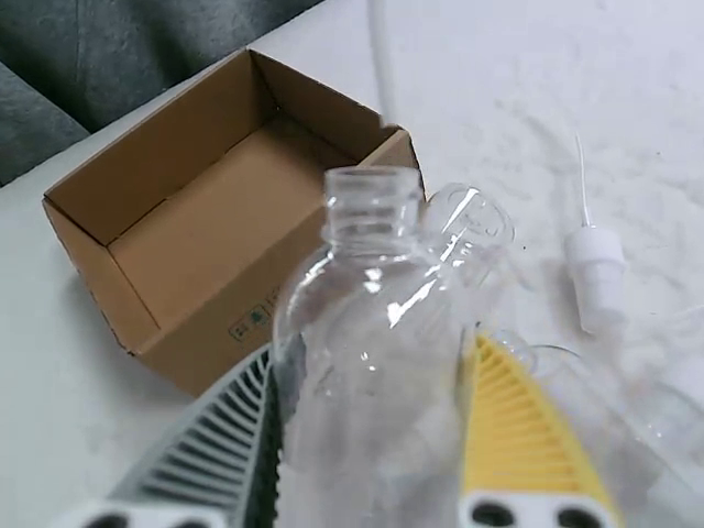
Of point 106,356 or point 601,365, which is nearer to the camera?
point 601,365

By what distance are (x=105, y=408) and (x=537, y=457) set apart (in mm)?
281

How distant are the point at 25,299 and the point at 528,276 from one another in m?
0.36

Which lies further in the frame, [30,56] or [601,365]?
[30,56]

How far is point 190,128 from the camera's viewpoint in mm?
400

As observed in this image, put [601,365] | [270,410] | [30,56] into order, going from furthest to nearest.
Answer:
1. [30,56]
2. [601,365]
3. [270,410]

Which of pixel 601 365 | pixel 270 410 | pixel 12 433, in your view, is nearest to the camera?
pixel 270 410

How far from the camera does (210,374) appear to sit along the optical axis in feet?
0.91

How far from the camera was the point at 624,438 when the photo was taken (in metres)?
0.20

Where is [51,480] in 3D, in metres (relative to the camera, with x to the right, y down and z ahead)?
(-0.170, 0.120, 0.279)

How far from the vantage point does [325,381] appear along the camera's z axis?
0.11 m

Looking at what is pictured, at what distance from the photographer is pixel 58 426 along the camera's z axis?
29.9cm

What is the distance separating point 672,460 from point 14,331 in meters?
0.41

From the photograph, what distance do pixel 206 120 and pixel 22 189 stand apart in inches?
8.66

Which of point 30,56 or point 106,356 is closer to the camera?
point 106,356

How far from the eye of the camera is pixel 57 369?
32.7 centimetres

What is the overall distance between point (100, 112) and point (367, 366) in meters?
0.52

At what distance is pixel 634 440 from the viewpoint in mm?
194

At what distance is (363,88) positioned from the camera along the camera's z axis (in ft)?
1.30

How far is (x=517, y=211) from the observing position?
0.28 meters

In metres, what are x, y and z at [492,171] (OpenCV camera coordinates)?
(0.083, -0.057, 0.300)

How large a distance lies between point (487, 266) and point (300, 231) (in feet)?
0.33

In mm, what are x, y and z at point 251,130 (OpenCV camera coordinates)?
(-89, -117, 430)
